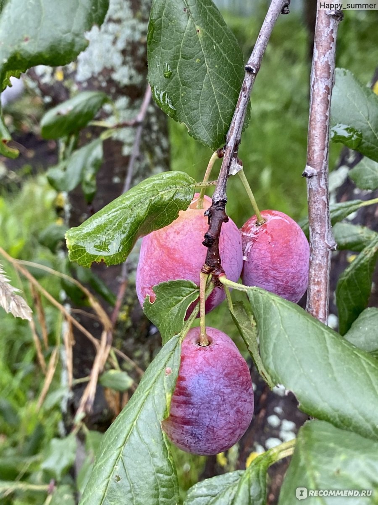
Operator: Distance of the green leaf near 130,219 from the lens?
Robot: The depth is 0.22 metres.
Operator: Can I get the width of the plum near 210,395?
Robot: Just about 0.03 metres.
Operator: Report the longest visible dimension of the plum near 210,395.
Robot: It's about 0.04 metres long.
